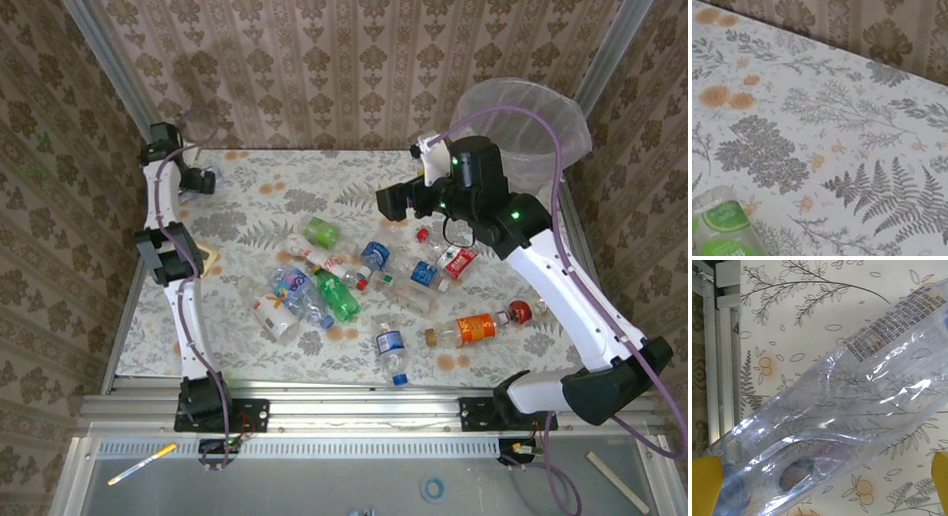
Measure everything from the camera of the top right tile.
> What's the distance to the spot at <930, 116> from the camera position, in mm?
It's 583 millimeters away.
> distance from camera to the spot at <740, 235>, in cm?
42.8 centimeters.
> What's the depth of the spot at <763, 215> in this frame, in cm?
About 50.6 centimeters.
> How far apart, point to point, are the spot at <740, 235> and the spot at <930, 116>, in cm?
approx 27.7 centimeters
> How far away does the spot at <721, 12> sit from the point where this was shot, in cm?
It's roughly 75.0 centimeters from the lens.
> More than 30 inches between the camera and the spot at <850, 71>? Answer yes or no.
no
